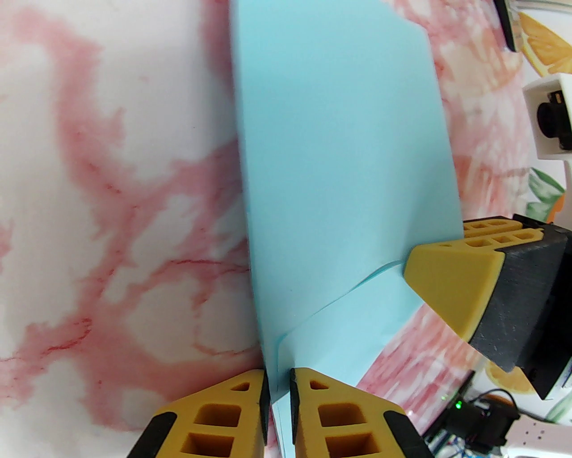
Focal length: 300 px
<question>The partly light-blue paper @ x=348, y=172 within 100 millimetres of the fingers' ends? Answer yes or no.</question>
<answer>yes</answer>
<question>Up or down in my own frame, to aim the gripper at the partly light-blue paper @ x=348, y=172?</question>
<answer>up</answer>
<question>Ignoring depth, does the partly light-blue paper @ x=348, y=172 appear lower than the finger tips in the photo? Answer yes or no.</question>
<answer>no</answer>
